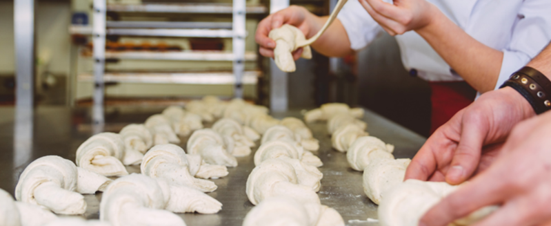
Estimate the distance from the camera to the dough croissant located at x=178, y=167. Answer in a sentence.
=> In camera coordinates, the dough croissant located at x=178, y=167 has a depth of 62.0 cm.
